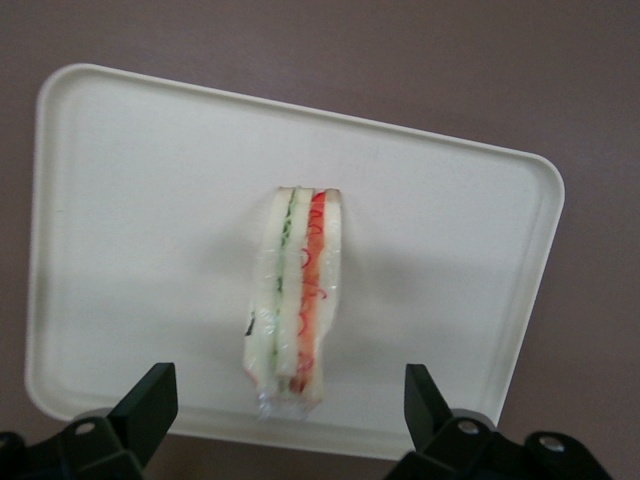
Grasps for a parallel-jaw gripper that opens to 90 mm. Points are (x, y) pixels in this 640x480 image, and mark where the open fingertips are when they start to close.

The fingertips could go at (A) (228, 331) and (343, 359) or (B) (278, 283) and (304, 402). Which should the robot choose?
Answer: A

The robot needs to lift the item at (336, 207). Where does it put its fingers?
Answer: [[241, 304], [339, 383]]

